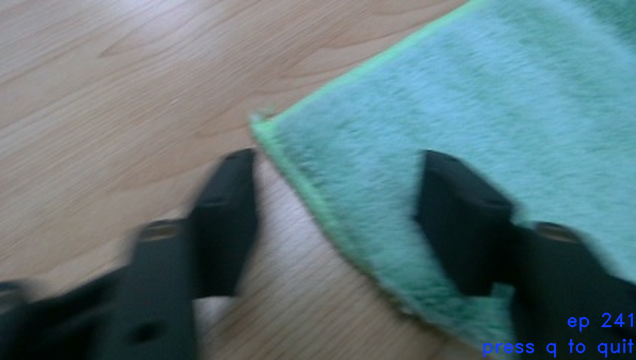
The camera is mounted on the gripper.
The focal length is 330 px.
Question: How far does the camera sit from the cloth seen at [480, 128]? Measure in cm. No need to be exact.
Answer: 11 cm

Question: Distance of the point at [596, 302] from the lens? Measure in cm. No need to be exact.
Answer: 5 cm

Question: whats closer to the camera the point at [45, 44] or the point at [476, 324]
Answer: the point at [476, 324]

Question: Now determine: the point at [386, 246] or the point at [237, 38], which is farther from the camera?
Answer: the point at [237, 38]

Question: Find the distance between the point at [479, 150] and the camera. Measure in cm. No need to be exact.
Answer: 10 cm

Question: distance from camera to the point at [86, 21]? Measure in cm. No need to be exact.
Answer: 13 cm

